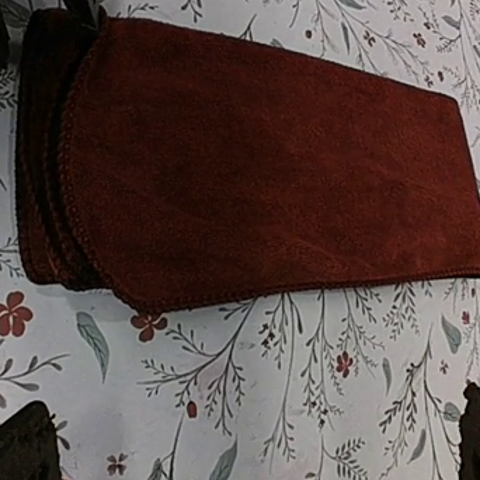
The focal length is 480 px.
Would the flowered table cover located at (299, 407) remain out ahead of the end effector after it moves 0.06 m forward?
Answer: yes
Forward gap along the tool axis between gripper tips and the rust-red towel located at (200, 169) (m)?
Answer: 0.150
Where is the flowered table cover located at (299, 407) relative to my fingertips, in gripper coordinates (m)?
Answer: 0.024 right / 0.125 down / 0.104 forward
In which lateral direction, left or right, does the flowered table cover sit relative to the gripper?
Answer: right
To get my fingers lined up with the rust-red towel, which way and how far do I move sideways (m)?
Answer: 0.026 left
